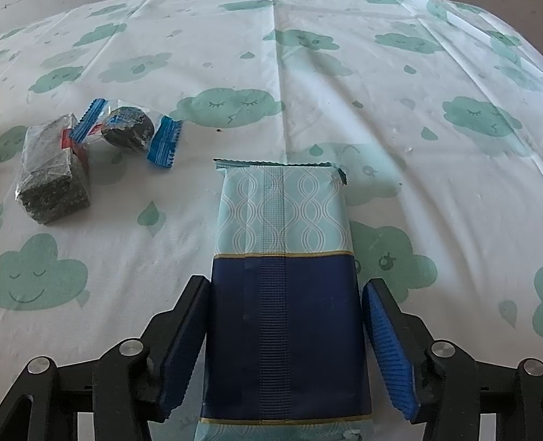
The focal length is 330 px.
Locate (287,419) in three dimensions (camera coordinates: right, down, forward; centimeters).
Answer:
(0.4, 5.8, 8.4)

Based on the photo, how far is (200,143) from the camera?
0.181m

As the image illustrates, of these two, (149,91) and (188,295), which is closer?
(188,295)

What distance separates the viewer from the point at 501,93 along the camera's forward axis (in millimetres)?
221

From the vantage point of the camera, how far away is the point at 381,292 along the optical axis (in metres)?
0.102

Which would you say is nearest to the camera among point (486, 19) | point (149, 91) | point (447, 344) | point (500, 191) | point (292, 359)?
point (447, 344)

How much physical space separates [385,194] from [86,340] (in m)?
0.154

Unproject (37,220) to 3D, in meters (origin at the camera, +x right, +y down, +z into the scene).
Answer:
(-0.126, 0.002, 0.146)

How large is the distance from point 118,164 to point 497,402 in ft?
0.656

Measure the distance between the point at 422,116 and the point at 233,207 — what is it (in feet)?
0.481

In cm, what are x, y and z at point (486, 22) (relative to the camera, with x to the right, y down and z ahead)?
(31.6, -28.7, 34.5)

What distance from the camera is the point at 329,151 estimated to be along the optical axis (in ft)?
0.575

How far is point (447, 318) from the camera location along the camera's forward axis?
0.119m

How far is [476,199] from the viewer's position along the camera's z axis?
0.506ft

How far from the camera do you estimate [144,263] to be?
5.42 inches

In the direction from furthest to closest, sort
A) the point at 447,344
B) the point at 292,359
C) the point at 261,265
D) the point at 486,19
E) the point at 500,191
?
1. the point at 486,19
2. the point at 500,191
3. the point at 261,265
4. the point at 292,359
5. the point at 447,344

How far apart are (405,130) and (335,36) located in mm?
144

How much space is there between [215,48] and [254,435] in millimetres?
276

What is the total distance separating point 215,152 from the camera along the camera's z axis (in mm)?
177

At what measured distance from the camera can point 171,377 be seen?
72 millimetres

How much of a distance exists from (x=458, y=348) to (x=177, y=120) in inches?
7.49

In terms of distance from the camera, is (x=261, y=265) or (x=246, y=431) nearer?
(x=246, y=431)

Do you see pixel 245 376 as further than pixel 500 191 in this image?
No
